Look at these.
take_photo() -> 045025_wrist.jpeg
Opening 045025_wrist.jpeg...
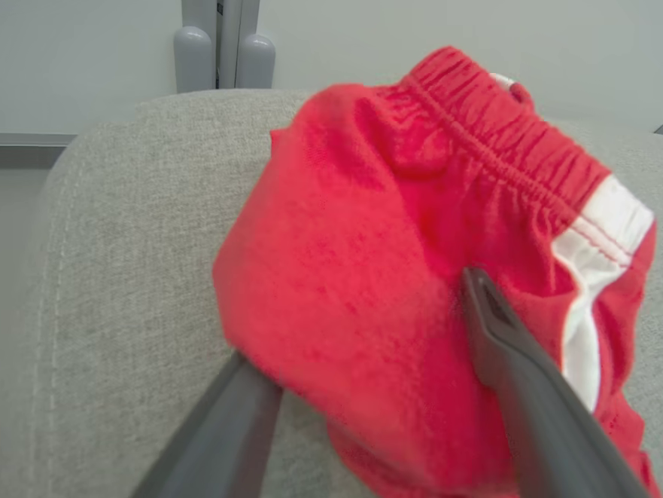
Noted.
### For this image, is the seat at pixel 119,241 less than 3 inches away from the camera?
No.

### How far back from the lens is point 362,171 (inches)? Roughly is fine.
4

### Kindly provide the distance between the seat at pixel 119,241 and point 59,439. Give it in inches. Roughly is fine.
3

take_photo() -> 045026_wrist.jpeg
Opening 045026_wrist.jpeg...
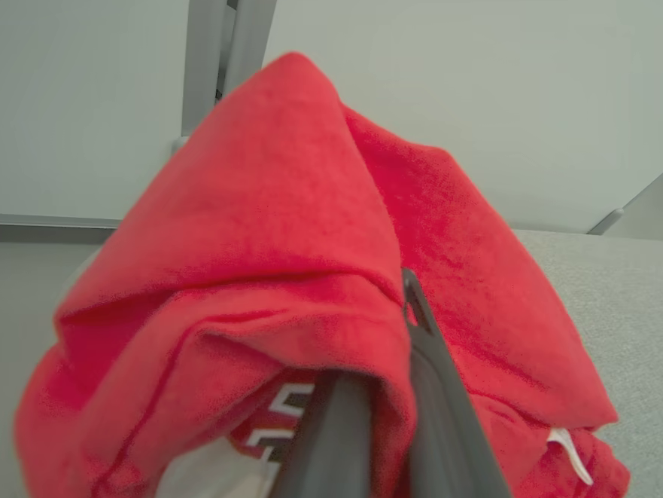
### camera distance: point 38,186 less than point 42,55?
No.

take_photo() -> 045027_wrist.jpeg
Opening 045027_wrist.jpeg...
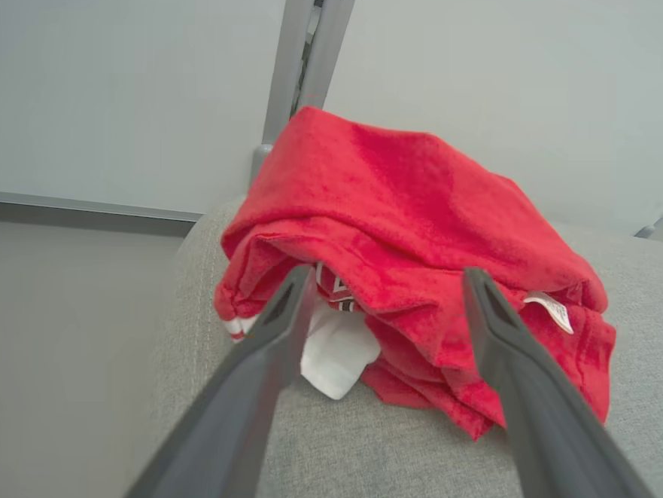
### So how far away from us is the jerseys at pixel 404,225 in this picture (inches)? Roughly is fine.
7

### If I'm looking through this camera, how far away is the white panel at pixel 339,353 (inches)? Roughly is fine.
8

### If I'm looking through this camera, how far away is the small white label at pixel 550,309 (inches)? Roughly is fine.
7

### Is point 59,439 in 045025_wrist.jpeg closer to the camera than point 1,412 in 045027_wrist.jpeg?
Yes.

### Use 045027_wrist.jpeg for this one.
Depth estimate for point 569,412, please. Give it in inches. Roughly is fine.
2

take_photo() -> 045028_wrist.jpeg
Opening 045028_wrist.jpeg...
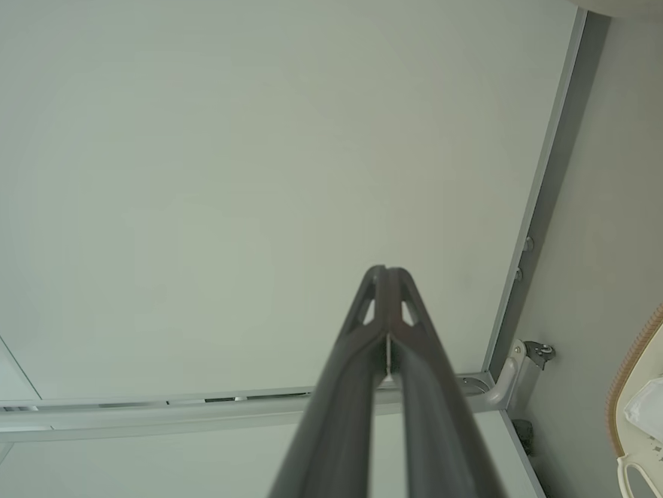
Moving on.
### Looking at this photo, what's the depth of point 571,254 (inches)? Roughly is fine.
28

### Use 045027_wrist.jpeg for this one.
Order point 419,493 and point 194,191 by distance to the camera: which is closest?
point 419,493

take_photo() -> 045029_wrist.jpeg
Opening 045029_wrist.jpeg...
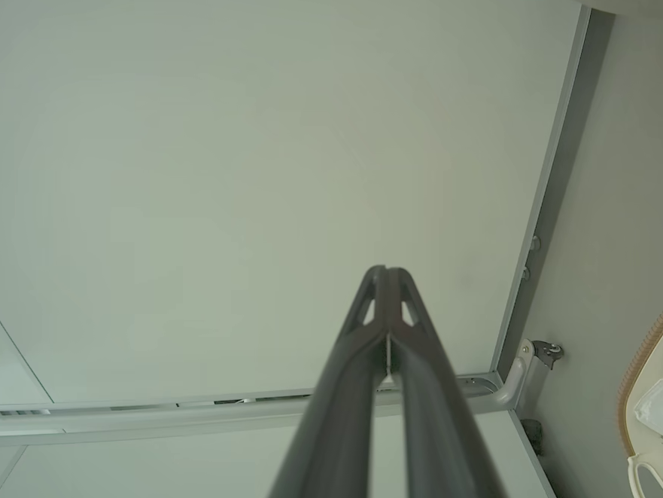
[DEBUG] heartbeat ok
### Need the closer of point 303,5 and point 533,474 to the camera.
point 303,5

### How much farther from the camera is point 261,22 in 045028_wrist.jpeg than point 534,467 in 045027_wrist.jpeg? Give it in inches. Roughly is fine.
21

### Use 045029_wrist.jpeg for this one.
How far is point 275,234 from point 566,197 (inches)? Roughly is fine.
24

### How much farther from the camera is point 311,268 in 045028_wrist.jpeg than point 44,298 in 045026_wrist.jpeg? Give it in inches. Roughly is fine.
11

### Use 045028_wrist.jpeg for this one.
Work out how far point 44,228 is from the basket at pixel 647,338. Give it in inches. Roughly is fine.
38

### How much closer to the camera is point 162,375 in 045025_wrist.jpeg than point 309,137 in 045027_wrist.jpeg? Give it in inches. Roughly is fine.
2

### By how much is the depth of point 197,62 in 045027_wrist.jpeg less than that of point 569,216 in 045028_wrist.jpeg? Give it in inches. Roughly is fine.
8

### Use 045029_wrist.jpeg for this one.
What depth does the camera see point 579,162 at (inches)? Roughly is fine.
27

